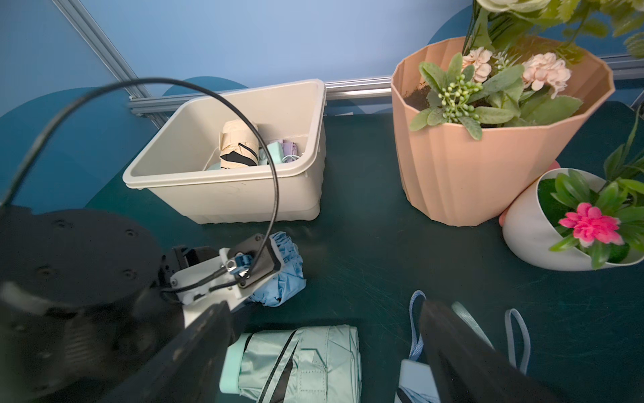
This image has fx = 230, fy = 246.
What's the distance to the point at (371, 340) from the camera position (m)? 0.276 meters
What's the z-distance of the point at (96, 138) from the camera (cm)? 58.0 centimeters
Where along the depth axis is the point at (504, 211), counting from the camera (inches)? 12.5 inches
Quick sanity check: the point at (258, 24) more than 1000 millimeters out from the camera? No
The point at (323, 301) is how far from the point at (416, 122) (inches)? 9.6 inches
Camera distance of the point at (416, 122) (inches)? 8.6 inches
